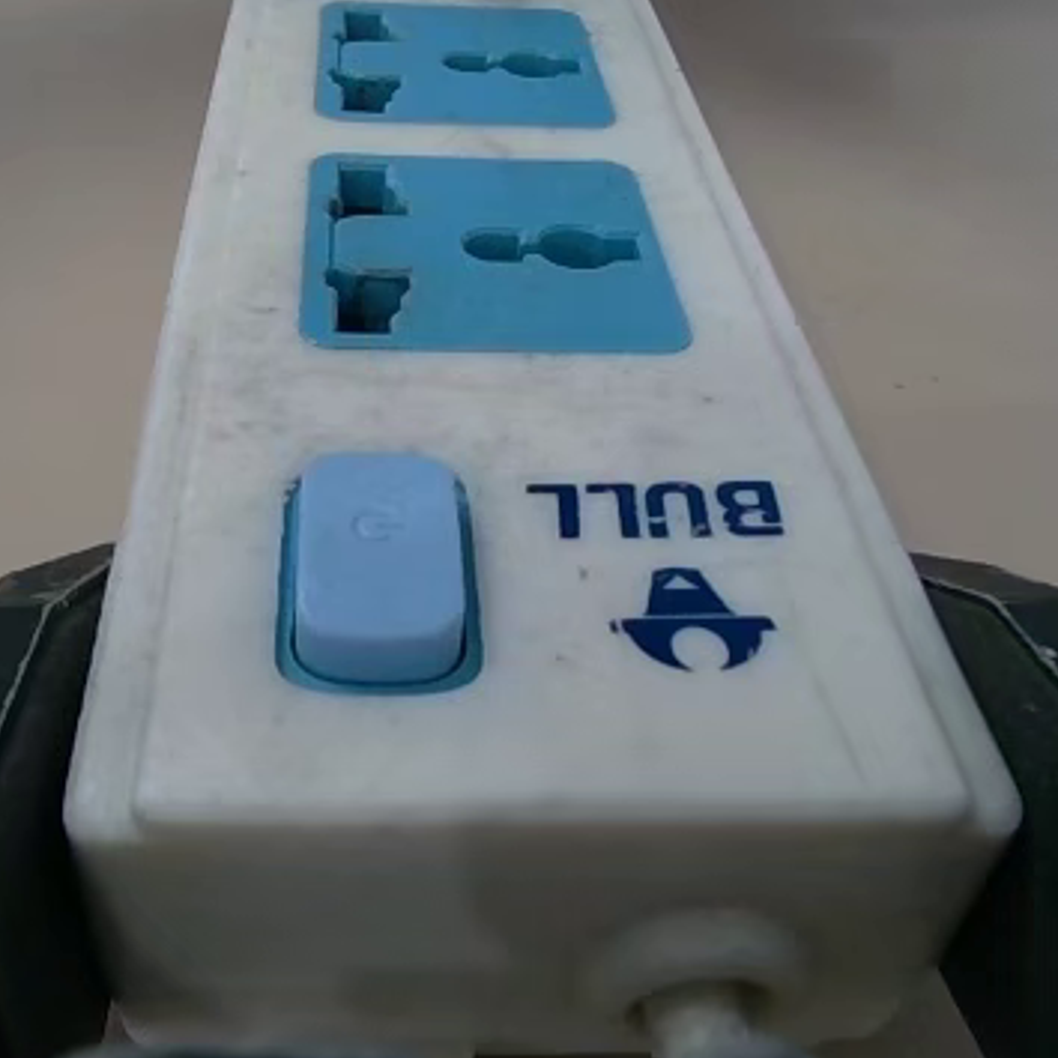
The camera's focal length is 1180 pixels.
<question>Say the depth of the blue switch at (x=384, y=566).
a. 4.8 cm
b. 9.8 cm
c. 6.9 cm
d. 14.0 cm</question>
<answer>c</answer>
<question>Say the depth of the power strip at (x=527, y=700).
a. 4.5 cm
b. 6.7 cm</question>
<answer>b</answer>
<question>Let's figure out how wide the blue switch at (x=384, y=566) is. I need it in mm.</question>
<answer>10 mm</answer>
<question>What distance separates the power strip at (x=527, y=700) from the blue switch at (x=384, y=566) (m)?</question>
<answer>0.011 m</answer>
